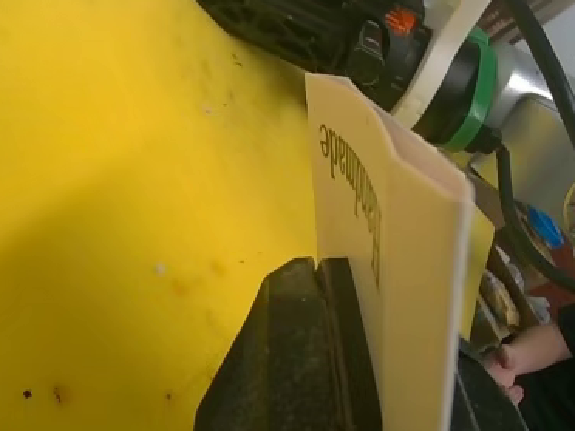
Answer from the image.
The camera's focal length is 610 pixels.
(1) I'd like to know which is nearer the camera: the spot at (x=135, y=155) or the spot at (x=359, y=385). Answer in a sentence.
Solution: The spot at (x=359, y=385) is closer.
(2) Distance of the spot at (x=411, y=99) from the lens? Answer in a sentence.
Solution: That's 25 cm.
(3) Compute the depth of the spot at (x=57, y=269) in camera coordinates. Tell me briefly.
Solution: Looks like 12 cm.
(4) Camera distance of the spot at (x=56, y=422)? Answer in a sentence.
Solution: I'd estimate 11 cm.
(5) How far back from the lens is the spot at (x=149, y=393)? Tell me briefly.
Solution: About 12 cm.
(6) How long would a straight line from the spot at (x=57, y=269) to the spot at (x=187, y=374) be? Tell me briefly.
Solution: Estimated: 4 cm.
(7) I want to know how far the spot at (x=187, y=374) is from the camera. Tell me briefly.
Solution: 14 cm.
(8) distance the spot at (x=135, y=155) and the spot at (x=149, y=393)
Tell me briefly.
Solution: Estimated: 7 cm.
